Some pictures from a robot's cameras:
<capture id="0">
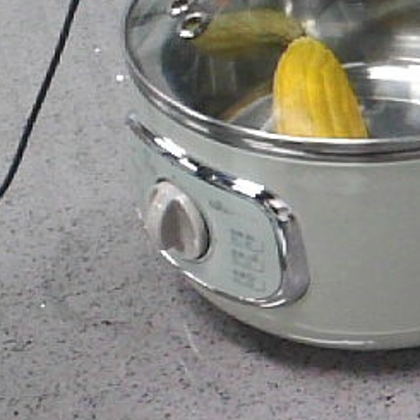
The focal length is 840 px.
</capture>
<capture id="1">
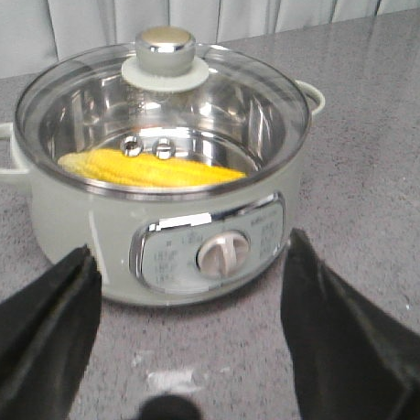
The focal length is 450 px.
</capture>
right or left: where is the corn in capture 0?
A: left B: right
B

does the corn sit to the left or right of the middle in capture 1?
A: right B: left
B

